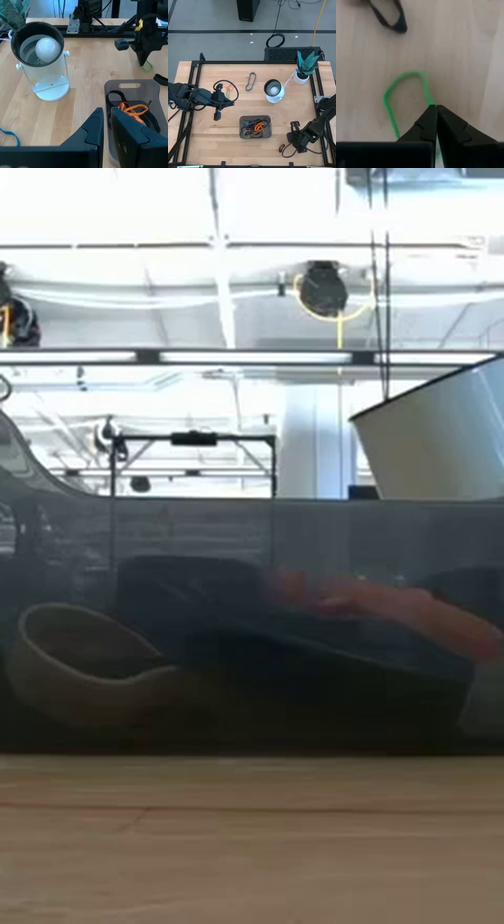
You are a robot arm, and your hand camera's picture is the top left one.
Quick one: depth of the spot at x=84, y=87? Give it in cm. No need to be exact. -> 48 centimeters
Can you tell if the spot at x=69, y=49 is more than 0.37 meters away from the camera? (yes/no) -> Yes
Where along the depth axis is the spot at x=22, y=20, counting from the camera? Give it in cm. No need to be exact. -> 51 centimeters
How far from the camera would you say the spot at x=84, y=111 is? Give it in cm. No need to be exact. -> 42 centimeters
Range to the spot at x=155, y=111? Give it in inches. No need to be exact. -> 15 inches
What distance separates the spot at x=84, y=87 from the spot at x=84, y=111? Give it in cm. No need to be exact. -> 9 centimeters
